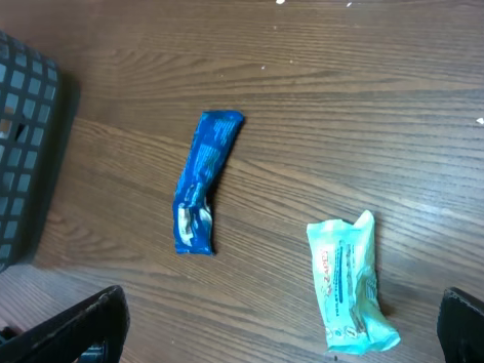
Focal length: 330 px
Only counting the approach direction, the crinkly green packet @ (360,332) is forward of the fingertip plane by 130 millimeters.
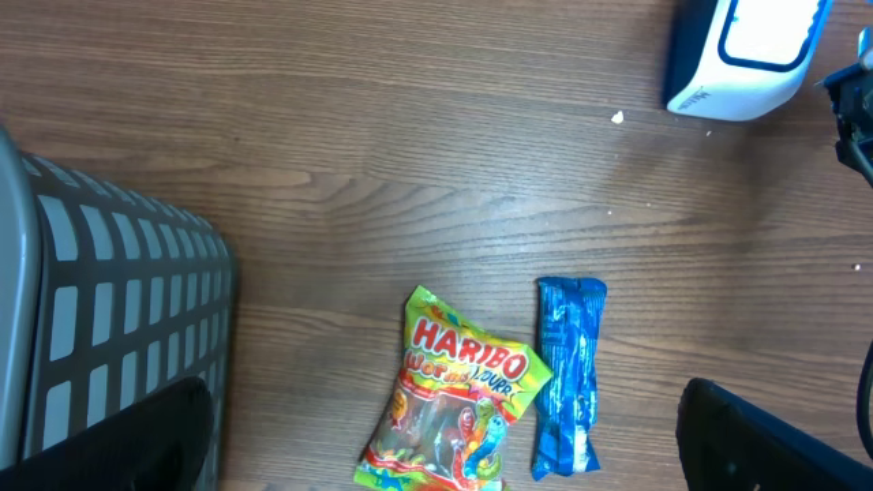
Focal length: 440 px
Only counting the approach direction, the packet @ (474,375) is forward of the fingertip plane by 218 millimeters.
